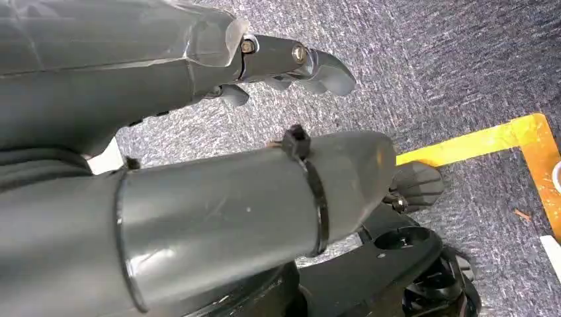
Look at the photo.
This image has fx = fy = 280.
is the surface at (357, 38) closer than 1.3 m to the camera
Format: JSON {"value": true}
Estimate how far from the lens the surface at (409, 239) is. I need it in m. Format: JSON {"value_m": 0.265}
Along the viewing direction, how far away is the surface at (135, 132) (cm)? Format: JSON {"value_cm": 102.9}
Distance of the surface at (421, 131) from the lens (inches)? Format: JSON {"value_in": 22.1}
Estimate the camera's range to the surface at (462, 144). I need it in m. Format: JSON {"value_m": 0.530}
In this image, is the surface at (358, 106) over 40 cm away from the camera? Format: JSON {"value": true}
